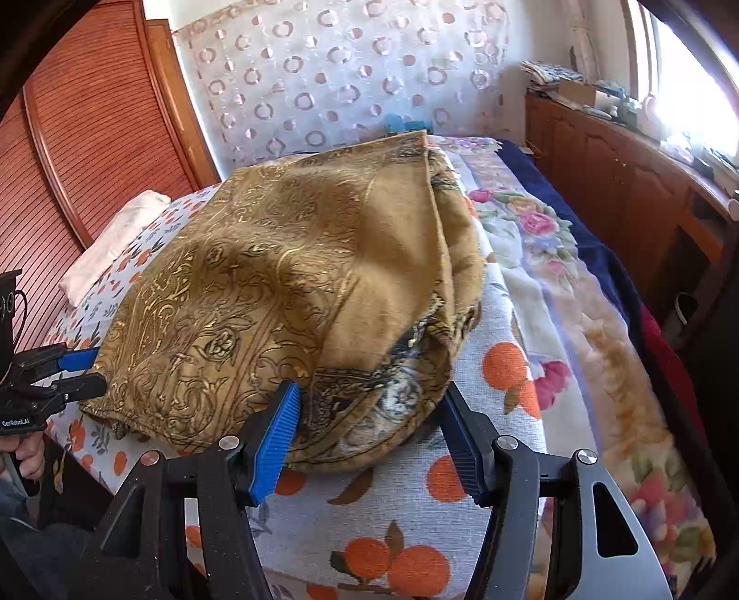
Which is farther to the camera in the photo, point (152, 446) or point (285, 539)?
point (152, 446)

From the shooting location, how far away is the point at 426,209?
185 millimetres

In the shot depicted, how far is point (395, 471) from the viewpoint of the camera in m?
0.107

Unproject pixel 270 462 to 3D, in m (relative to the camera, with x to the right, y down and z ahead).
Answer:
(-0.029, 0.048, 0.073)

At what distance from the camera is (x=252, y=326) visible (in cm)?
14.0

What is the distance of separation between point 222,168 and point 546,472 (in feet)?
8.854

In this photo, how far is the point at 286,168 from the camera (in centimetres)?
33.6

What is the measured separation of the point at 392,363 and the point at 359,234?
0.095m

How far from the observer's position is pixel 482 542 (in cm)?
7.9

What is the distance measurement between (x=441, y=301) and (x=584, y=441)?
381 millimetres

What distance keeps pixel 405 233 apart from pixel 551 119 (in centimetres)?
183.1

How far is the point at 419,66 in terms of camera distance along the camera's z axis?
144.5 cm

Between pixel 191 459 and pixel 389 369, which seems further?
pixel 389 369

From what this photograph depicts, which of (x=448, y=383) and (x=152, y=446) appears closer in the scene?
(x=448, y=383)

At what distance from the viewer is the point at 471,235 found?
0.186 m

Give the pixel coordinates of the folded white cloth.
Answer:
(115, 244)

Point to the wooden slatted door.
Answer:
[91, 137]

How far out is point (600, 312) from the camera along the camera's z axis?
0.435 metres

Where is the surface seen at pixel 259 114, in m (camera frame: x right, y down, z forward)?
(-0.821, -1.406, 1.755)

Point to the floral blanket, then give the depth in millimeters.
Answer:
(579,286), 492 millimeters
